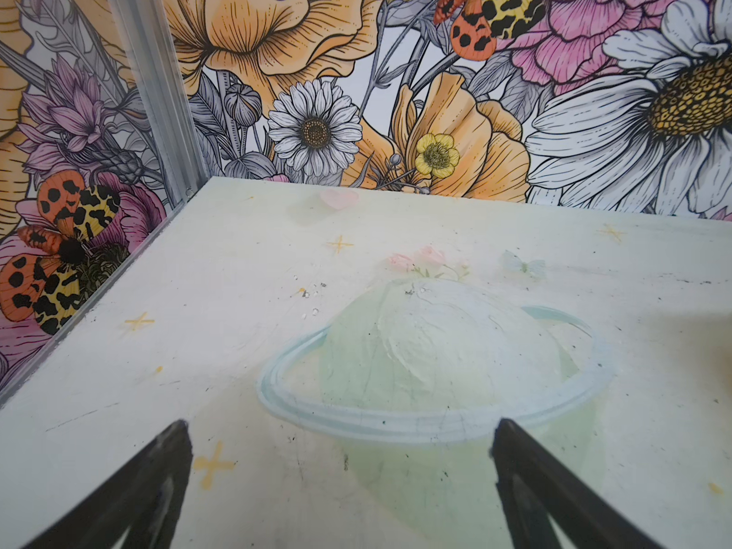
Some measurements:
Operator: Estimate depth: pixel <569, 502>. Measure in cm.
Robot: 7.0 cm.
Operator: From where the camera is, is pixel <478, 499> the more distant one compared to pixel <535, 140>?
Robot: No.
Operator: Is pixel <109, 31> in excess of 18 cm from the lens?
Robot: Yes.
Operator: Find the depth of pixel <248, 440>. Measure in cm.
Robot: 18.9 cm.
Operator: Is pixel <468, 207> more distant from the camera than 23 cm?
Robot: Yes.
